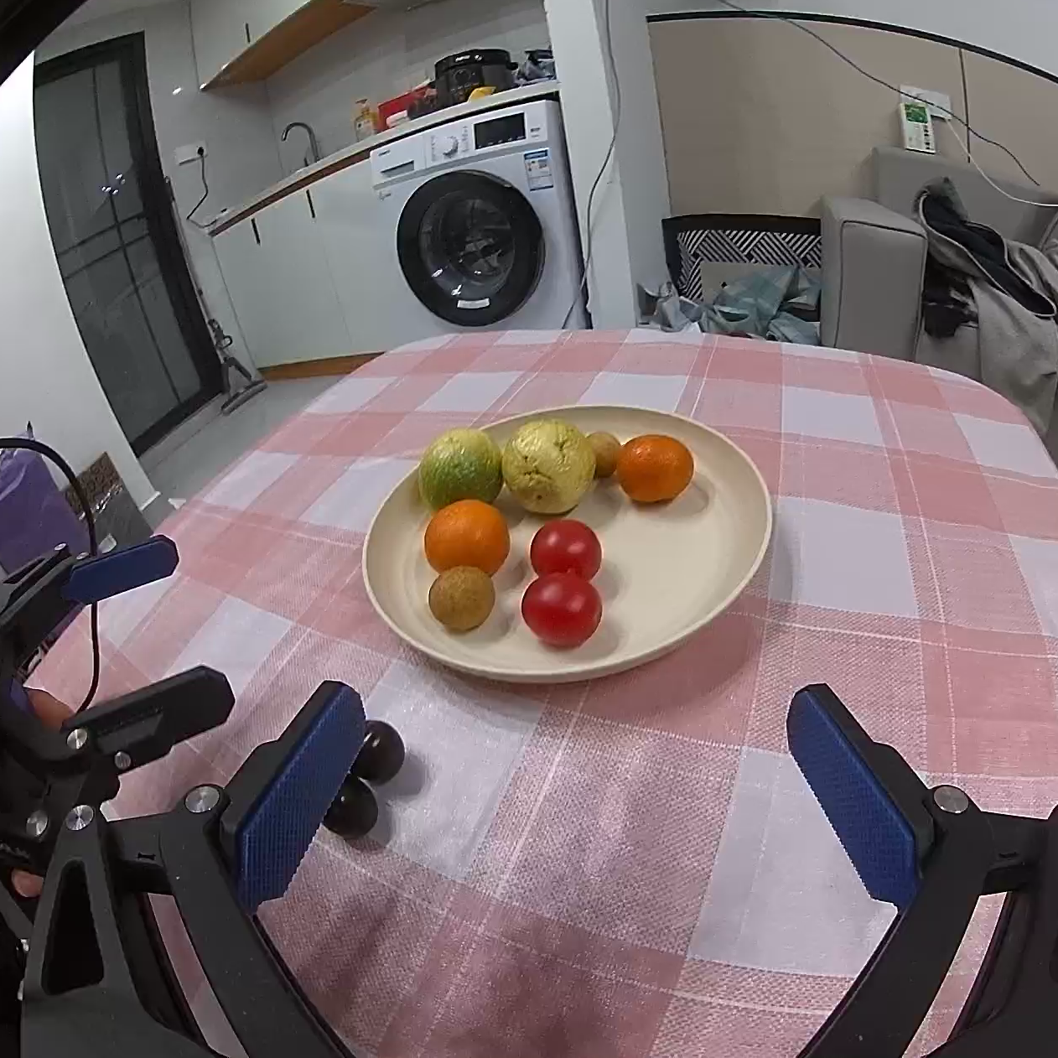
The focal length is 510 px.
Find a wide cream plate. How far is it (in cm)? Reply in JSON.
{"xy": [679, 560], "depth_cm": 23.5}
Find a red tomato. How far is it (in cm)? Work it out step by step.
Location: (562, 609)
Endpoints: (534, 580), (589, 636)
Size in the image = √((589 - 534)² + (636 - 580)²) = 78 px
Actual size ≈ 3.1 cm
Distance = focal length · actual size / size in the image = 510 · 3.1 / 78 = 20.3 cm
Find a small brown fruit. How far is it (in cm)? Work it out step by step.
Location: (460, 598)
Endpoints: (439, 620), (485, 574)
Size in the image = √((485 - 439)² + (620 - 574)²) = 65 px
Actual size ≈ 2.8 cm
Distance = focal length · actual size / size in the image = 510 · 2.8 / 65 = 22.0 cm
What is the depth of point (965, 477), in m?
0.26
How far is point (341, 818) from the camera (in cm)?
14.5
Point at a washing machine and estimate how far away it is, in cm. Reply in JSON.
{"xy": [484, 197], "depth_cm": 112.3}
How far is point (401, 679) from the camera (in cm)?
20.9
